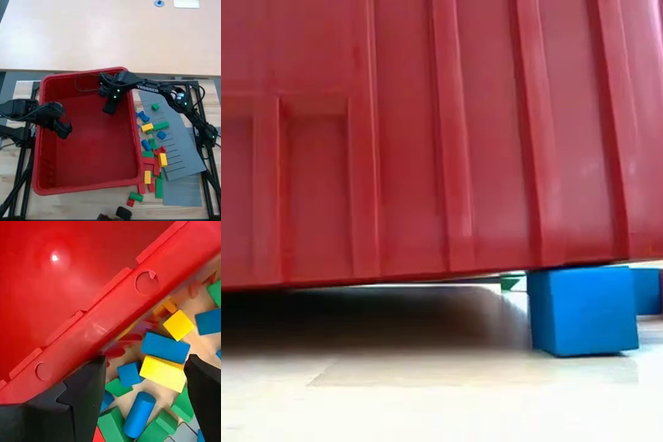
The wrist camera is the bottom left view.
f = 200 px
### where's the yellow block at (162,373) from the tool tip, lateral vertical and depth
That's 0.031 metres right, 0.090 metres down and 0.133 metres forward.

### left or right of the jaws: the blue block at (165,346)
For the blue block at (165,346), it's right.

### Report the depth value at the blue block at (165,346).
Around 0.276 metres.

